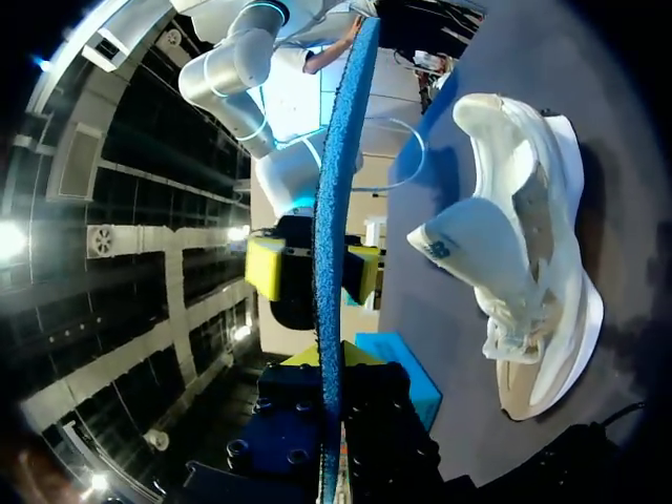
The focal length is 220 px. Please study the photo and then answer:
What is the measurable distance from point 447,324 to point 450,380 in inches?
4.19

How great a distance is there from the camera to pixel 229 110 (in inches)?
14.52

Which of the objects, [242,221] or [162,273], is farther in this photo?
[242,221]

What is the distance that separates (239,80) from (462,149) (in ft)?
1.383

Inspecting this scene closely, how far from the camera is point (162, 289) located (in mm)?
3852

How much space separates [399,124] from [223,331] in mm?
6859

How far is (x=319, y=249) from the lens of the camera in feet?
0.190

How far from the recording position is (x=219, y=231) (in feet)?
18.448

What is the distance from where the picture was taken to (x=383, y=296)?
0.947 meters

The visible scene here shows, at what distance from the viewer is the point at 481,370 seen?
23.4cm

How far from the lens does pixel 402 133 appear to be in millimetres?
1948

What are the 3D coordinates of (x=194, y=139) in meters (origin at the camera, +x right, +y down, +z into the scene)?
(-3.212, -2.718, 3.835)

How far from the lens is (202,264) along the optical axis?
201.23 inches

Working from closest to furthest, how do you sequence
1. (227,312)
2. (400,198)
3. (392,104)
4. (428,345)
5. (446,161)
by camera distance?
1. (446,161)
2. (428,345)
3. (400,198)
4. (392,104)
5. (227,312)

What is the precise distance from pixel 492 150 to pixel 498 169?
1.9cm

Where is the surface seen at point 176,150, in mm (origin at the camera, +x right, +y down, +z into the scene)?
(-3336, -2258, 3427)

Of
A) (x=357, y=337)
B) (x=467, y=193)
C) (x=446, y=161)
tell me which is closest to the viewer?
(x=467, y=193)

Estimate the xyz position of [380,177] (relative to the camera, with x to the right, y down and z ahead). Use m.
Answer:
(0.449, -0.770, 2.032)

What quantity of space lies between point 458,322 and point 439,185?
11.40 inches

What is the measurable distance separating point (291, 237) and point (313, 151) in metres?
0.196

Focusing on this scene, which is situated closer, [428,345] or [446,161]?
[446,161]

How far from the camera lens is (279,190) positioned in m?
0.327
